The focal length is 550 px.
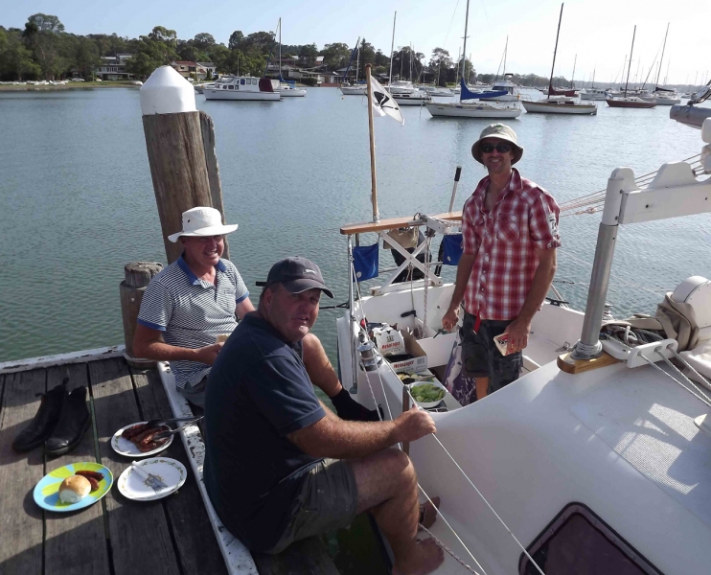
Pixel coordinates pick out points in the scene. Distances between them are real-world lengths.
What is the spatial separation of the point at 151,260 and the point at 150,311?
27.0 feet

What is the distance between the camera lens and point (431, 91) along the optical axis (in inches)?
2793

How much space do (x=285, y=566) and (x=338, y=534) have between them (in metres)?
1.76

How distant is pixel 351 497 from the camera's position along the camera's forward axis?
231 cm

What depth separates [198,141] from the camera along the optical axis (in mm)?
4129

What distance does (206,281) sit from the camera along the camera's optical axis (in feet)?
11.3

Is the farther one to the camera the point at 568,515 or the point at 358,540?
the point at 358,540

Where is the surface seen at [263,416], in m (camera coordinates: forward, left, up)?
(2.12, 0.36, -0.50)

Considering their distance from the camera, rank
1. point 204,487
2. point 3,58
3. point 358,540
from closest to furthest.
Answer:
point 204,487, point 358,540, point 3,58

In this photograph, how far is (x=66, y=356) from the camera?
163 inches

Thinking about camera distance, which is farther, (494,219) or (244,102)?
(244,102)

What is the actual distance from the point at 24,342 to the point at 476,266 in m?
6.97

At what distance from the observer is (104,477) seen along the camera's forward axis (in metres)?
2.90

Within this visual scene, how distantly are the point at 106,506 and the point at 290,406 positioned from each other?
139 centimetres

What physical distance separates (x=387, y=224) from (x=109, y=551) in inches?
124

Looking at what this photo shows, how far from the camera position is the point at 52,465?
3.02 metres

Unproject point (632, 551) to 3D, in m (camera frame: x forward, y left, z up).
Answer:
(2.03, -1.03, -0.98)

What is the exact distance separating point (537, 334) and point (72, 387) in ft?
13.3

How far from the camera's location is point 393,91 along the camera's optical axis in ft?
178

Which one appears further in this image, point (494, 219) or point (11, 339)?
point (11, 339)

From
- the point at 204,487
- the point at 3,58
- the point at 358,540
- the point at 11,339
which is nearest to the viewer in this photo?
the point at 204,487

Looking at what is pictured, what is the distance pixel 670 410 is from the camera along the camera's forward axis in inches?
91.8

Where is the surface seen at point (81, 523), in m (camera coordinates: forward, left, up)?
(2.64, 1.32, -1.14)
